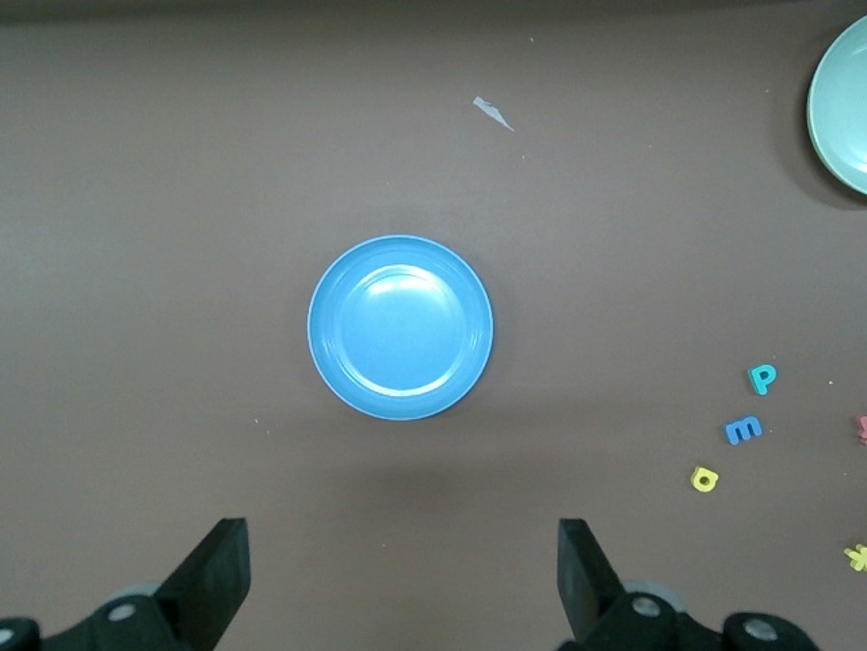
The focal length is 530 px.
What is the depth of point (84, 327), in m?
0.59
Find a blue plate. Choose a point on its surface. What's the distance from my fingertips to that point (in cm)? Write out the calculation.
Where the fingertips would meet: pixel (404, 530), depth ≈ 16.4 cm
Blue plate: pixel (403, 327), depth ≈ 57.7 cm
Ahead = object depth - fingertip depth = 57.7 - 16.4 = 41.3 cm
Right of the fingertips ≈ -2.8 cm
Down from the fingertips ≈ -6.7 cm
Total distance = sqrt(ahead^2 + right^2 + down^2) = sqrt(41.3^2 + (-2.8)^2 + (-6.7)^2) = 41.9 cm
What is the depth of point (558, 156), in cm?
56.8
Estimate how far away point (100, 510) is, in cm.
60.4
